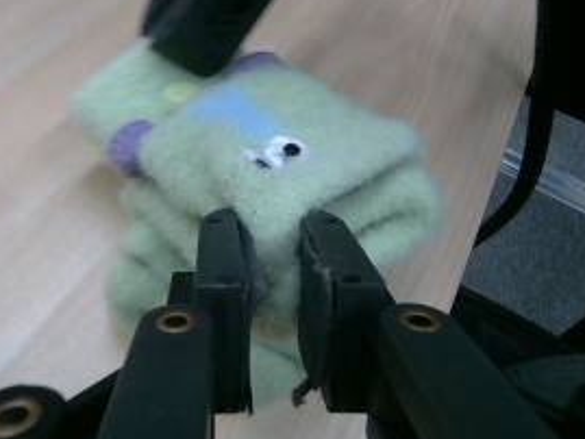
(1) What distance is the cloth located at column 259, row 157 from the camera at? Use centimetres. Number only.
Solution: 9.8
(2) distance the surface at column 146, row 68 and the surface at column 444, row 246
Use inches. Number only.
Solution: 5.0
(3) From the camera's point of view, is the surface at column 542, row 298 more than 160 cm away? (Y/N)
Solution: N
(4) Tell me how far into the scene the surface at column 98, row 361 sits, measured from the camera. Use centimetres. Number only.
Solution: 13.4
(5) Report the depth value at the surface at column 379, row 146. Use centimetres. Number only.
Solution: 10.0
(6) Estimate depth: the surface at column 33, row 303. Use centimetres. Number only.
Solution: 13.6
